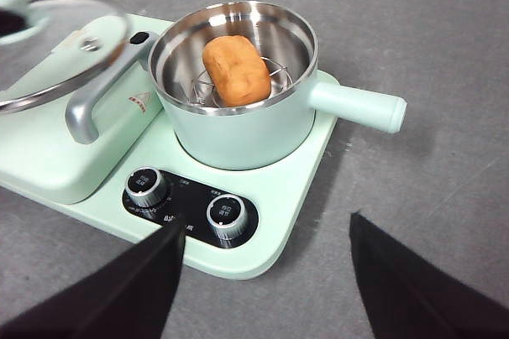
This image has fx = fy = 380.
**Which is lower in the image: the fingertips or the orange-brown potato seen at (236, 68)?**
The fingertips.

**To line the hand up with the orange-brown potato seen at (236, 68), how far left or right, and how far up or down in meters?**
0.027 meters left; 0.006 meters up.

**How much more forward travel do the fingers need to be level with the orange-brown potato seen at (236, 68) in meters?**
0.236 meters.

